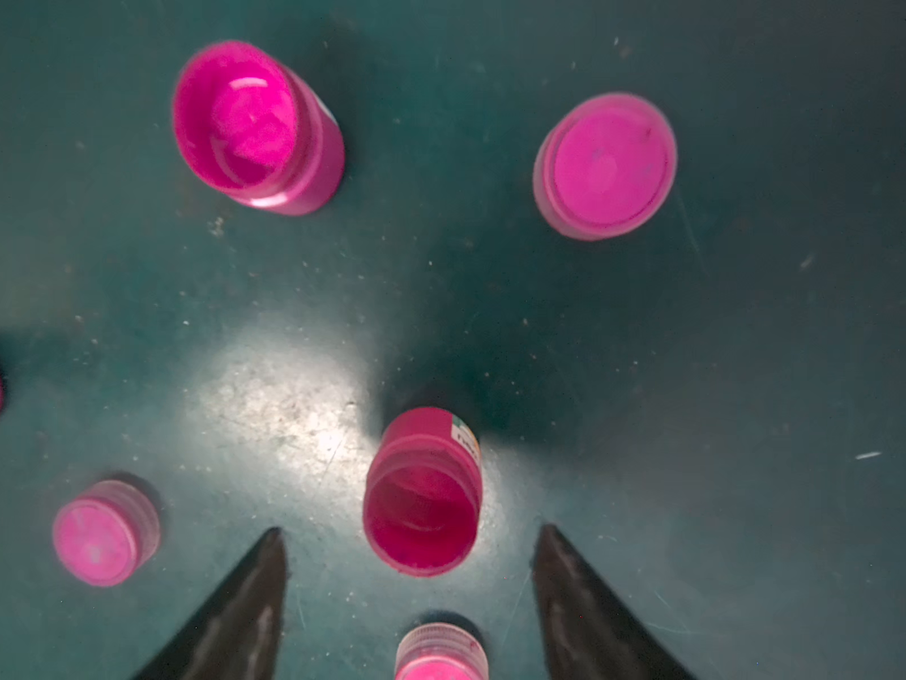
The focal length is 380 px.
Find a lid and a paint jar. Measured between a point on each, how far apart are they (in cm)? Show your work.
Lid: pixel (95, 542), depth ≈ 13.5 cm
Paint jar: pixel (254, 126), depth ≈ 9.3 cm
Difference in the image plane ≈ 13.7 cm
Depth difference = 13.5 - 9.3 = 4.2 cm
Distance = √(difference in the image plane² + depth difference²) = √(13.7² + 4.2²) = 14.3 cm
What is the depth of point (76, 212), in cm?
13.0
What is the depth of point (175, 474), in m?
0.141
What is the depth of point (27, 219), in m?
0.132
